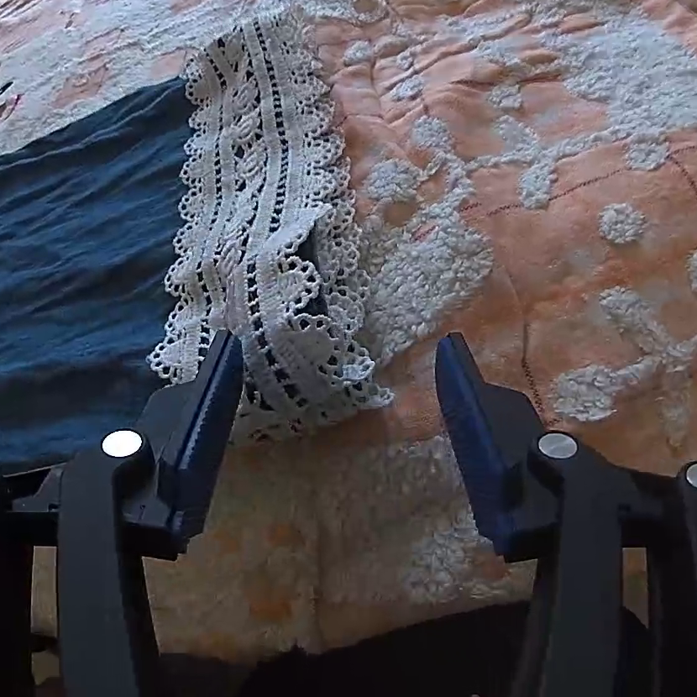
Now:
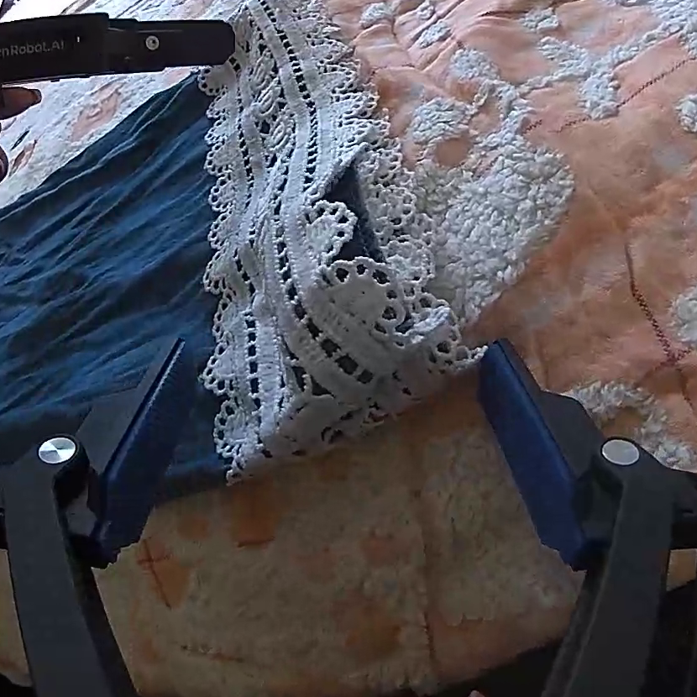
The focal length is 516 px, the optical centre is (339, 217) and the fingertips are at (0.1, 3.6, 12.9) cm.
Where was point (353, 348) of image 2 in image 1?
[299, 380]
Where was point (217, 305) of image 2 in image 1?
[174, 305]
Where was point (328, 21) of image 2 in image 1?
[314, 55]
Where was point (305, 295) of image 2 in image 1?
[269, 330]
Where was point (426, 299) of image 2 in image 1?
[352, 345]
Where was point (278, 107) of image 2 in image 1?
[255, 138]
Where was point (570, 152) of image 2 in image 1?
[496, 237]
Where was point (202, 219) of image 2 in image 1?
[171, 224]
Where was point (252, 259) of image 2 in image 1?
[213, 276]
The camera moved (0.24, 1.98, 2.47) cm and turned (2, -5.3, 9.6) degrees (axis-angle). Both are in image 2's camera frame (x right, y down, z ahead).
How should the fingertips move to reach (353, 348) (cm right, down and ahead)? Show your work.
In image 1: (299, 380)
Lens distortion: too large to triangulate
Depth by eye ≈ 10.7 cm
Right of the camera = (x - centre x) * depth / focal length = (353 - 339) * 10.7 / 516 = 0.3 cm
Down from the camera = (y - centre y) * depth / focal length = (348 - 217) * 10.7 / 516 = 2.7 cm
From the fingertips = (right, down, depth) - fingertips = (0.3, 2.7, 10.7) - (0.1, 3.6, 12.9) = (0.2, -0.9, -2.2) cm
Between the fingers? maybe
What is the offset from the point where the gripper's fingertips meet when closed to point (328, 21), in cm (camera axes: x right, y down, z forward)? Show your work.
In image 1: (314, 55)
Lens distortion: too large to triangulate
Depth by eye ≈ 20.3 cm
Right of the camera ≈ -0.4 cm
Down from the camera ≈ -8.1 cm
From the fingertips = (right, down, depth) - fingertips = (-0.4, -8.1, 20.3) - (0.1, 3.6, 12.9) = (-0.5, -11.7, 7.4) cm
Between the fingers? no
